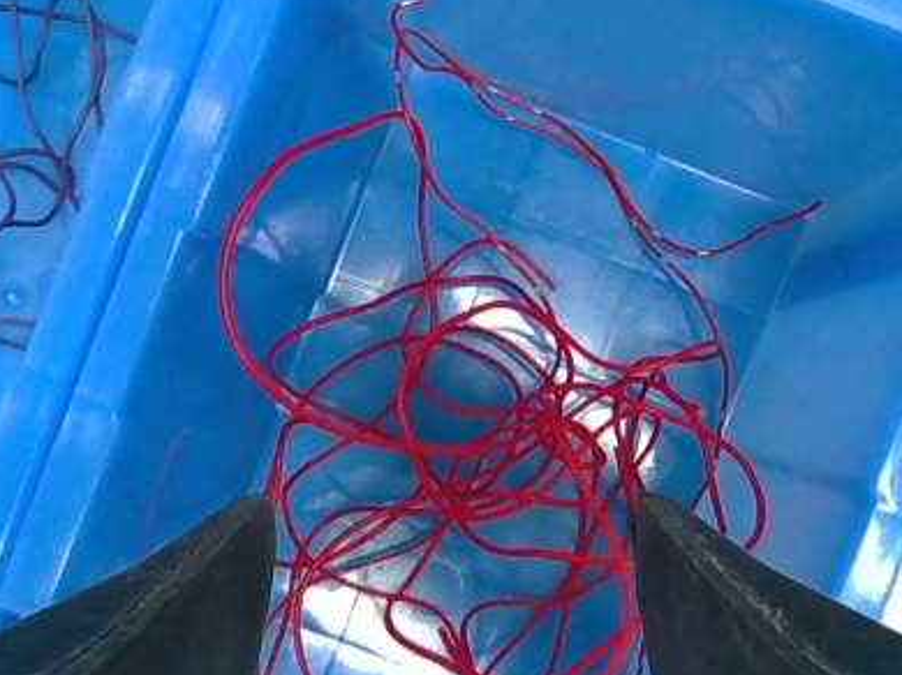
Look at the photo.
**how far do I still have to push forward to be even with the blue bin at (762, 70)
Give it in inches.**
3.6 inches

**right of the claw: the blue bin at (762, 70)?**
yes

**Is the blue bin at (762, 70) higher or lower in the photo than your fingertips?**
higher

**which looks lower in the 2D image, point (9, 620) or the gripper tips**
point (9, 620)

